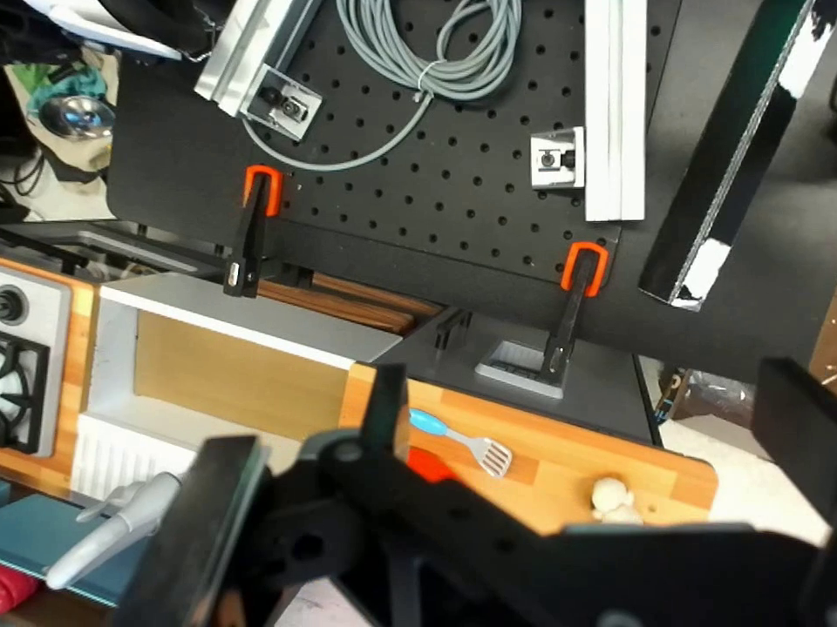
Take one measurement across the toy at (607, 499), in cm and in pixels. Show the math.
Physical size ≈ 4.2 cm
Endpoints: (591, 499), (633, 501)
Size in the image = sqrt((633 - 591)^2 + (501 - 499)^2) = 42 px
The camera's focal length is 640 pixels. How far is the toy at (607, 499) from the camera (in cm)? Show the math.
Depth = focal length * physical size / size in the image = 640 * 4.2 / 42 = 64.0 cm
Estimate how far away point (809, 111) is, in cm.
44.6
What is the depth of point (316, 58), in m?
0.510
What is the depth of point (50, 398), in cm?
83.1
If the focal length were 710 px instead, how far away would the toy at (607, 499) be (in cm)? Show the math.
Depth = focal length * physical size / size in the image = 710 * 4.2 / 42 = 71.0 cm
